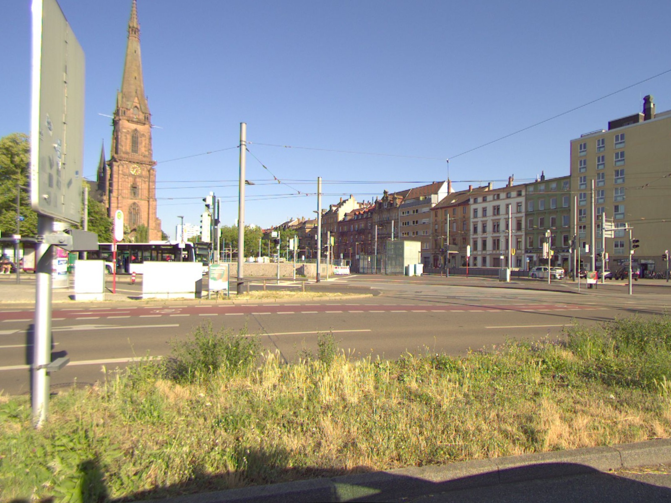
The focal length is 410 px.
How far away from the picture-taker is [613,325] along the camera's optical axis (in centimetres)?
728

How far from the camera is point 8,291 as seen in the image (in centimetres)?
1640

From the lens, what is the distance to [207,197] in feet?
67.7

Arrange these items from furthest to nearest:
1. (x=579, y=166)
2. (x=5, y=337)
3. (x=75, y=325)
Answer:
(x=579, y=166) > (x=75, y=325) > (x=5, y=337)

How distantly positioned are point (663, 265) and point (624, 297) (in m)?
40.1

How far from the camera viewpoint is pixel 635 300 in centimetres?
1722

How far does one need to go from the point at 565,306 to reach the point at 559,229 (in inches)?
2600

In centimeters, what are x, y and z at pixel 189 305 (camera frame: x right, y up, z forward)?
(-425, -152, 1225)

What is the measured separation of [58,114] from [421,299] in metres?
13.7

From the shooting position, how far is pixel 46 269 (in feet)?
11.4

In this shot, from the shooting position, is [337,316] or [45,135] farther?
[337,316]

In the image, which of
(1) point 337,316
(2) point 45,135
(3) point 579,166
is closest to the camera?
(2) point 45,135

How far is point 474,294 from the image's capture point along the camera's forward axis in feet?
62.6

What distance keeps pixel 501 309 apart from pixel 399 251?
124 feet

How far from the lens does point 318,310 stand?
11.6 metres

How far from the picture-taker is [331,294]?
16.2 m

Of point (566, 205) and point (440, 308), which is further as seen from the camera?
point (566, 205)

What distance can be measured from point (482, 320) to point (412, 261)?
40008 millimetres

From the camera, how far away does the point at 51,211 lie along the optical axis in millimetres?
3377

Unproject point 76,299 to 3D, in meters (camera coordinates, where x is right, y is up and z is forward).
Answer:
(-7.96, -1.41, 13.14)

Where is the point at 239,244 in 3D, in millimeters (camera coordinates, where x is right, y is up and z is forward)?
(-4132, 281, 18066)

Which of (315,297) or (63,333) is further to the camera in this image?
(315,297)

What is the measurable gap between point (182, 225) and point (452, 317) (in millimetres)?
26971
